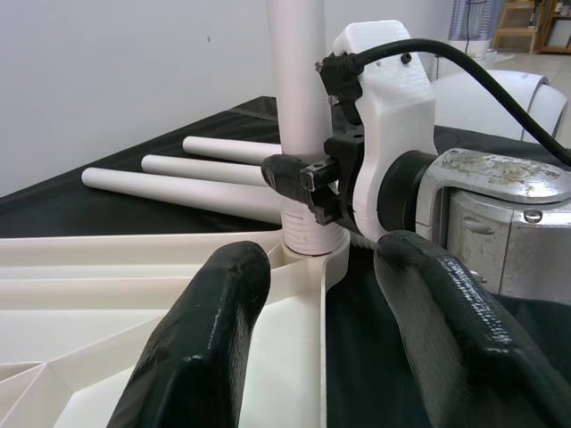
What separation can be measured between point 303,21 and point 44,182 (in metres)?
0.492

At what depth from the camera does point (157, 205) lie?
0.418m

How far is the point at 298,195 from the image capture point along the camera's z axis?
0.751 feet

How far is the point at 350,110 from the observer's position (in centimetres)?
18.0

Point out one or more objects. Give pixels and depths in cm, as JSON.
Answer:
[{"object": "corner socket", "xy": [335, 265], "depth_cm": 27.5}, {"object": "white leg", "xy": [298, 107], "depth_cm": 22.5}]

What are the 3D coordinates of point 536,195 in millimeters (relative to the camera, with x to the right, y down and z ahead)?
(89, -8, 131)

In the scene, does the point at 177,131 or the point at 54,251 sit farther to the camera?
the point at 177,131

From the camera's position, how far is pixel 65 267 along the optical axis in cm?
32.7

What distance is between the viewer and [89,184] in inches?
18.56

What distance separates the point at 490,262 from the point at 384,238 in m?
0.078

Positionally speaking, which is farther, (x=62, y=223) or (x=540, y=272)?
(x=62, y=223)

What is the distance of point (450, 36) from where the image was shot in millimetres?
1063

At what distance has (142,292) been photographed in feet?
0.884

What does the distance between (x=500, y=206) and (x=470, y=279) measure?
3.24 inches

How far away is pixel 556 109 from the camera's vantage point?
0.850 m

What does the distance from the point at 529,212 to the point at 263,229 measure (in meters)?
0.235

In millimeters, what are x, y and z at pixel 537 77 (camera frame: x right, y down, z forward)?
(580, -336, 847)

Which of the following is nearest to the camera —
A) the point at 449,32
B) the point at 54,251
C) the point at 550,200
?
the point at 550,200
